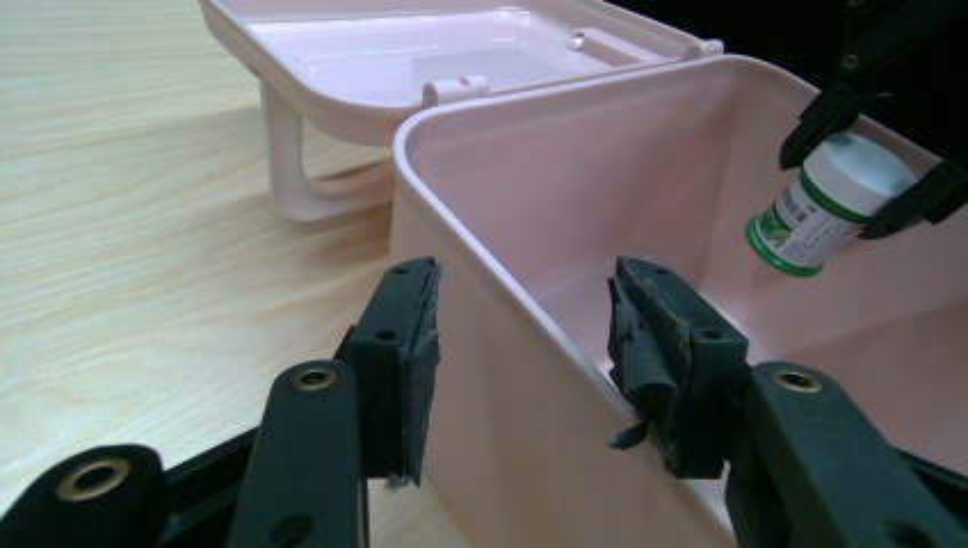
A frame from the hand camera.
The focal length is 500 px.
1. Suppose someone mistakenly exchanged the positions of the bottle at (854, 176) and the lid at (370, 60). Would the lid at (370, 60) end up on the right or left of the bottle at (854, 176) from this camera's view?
right
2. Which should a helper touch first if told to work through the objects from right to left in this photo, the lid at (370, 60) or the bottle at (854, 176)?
the bottle
